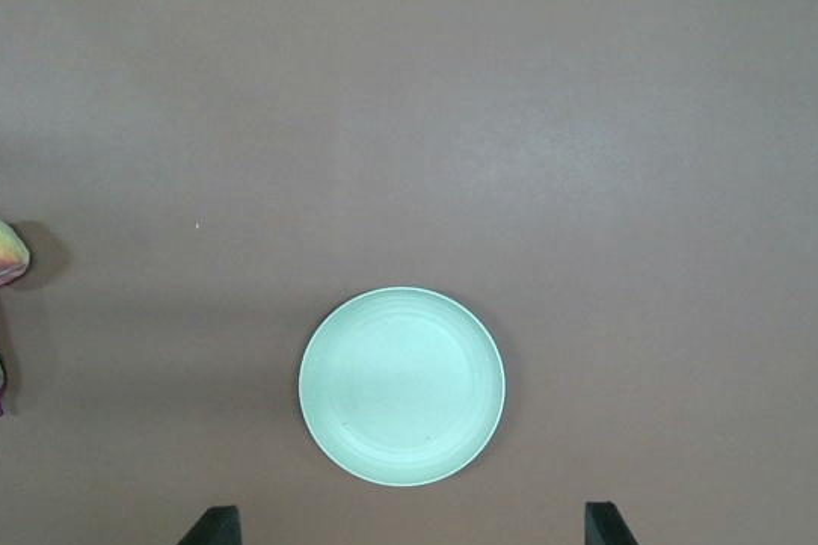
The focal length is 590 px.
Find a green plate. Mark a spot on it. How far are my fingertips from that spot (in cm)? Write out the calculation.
Where the fingertips would meet: pixel (413, 515), depth ≈ 16.4 cm
Green plate: pixel (400, 385), depth ≈ 65.2 cm
Ahead = object depth - fingertip depth = 65.2 - 16.4 = 48.8 cm
Right of the fingertips ≈ -4.6 cm
Down from the fingertips ≈ 3.3 cm
Total distance = √(ahead² + right² + down²) = √(48.8² + (-4.6)² + 3.3²) = 49.1 cm
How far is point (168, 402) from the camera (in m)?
0.657
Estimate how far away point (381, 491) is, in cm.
67.7
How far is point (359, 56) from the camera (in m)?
0.607
